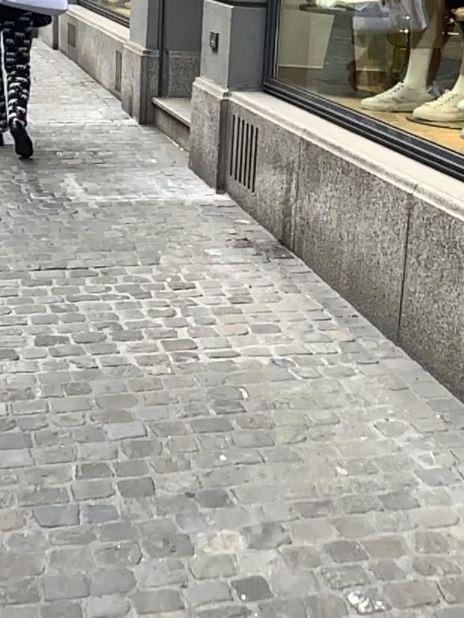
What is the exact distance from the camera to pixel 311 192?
4563 millimetres

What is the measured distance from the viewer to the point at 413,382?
11.9 feet

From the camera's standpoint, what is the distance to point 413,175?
3887mm

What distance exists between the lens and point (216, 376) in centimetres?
361

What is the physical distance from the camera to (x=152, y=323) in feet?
13.2

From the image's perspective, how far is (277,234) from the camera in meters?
4.95

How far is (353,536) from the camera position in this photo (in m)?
2.74

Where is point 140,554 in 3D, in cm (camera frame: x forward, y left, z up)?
(265, 19, -51)

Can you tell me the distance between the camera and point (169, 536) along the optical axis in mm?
2721

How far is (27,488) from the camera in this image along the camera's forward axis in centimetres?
291
